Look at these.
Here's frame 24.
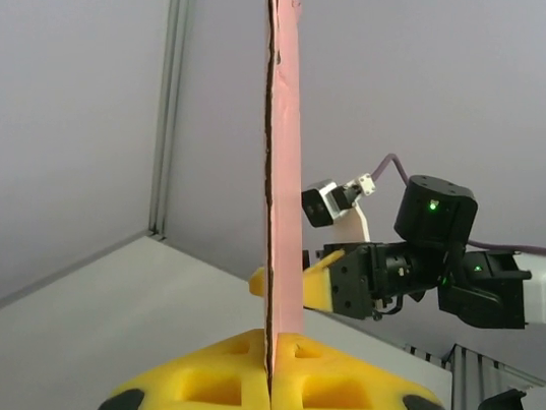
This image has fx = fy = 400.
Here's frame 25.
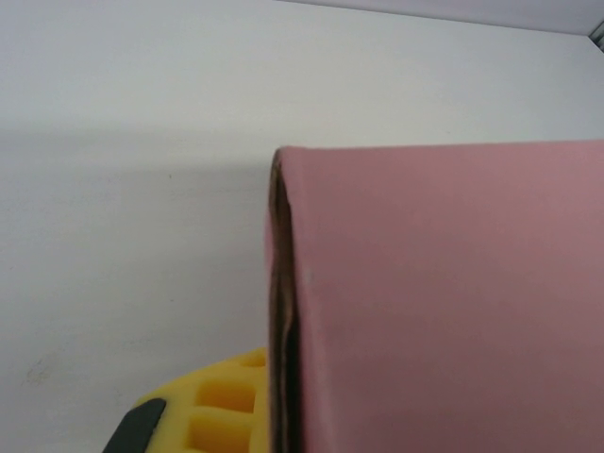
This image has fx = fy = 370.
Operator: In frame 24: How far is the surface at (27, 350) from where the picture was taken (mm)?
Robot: 578
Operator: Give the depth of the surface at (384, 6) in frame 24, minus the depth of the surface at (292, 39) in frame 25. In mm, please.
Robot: 237
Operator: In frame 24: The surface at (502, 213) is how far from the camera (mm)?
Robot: 676
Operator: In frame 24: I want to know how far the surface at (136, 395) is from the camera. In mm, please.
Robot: 64
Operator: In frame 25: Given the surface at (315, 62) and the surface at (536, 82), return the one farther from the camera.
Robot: surface at (536, 82)
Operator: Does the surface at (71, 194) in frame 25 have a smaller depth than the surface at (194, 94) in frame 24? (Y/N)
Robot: Y.
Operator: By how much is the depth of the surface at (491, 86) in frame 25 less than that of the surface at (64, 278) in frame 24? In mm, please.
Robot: 291
